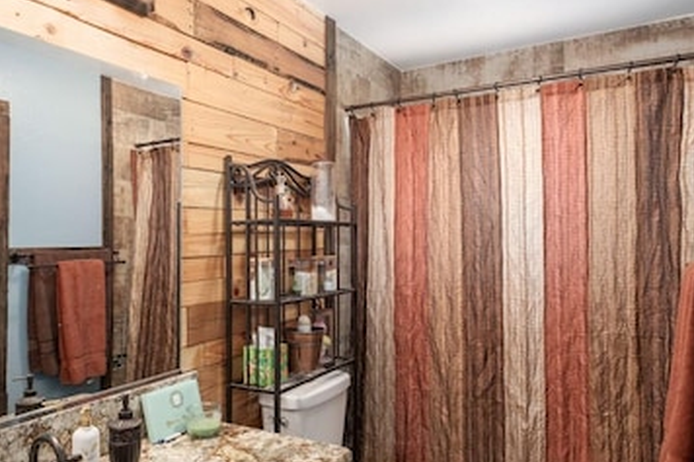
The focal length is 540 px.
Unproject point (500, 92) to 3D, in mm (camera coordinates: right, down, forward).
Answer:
(661, -610, 2472)

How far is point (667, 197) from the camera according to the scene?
86.5 inches

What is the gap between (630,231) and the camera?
2245 mm

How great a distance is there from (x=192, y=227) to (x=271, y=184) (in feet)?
1.53

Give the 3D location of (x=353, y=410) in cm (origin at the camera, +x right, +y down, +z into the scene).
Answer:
(2, 89, 265)

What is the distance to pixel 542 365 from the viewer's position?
2.37m

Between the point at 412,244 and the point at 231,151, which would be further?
the point at 412,244

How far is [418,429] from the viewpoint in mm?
2568

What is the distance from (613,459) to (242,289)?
1.64 m

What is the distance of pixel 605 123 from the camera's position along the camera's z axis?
7.52 feet

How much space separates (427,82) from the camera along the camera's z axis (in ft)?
11.1

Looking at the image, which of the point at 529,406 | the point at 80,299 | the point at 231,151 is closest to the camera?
the point at 80,299

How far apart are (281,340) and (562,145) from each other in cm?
142

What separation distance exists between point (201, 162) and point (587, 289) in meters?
1.63

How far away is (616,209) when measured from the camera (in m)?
2.27

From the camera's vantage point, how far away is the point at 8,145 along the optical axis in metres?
1.19

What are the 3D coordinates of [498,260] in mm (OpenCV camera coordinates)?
(654, 133, 2460)

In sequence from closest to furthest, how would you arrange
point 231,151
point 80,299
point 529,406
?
point 80,299 → point 231,151 → point 529,406

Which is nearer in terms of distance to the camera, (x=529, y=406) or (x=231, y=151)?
(x=231, y=151)

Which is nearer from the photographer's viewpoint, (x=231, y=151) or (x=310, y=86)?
(x=231, y=151)

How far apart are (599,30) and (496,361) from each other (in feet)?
5.90

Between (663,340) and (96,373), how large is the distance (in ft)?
6.75

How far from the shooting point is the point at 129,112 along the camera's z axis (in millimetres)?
1527
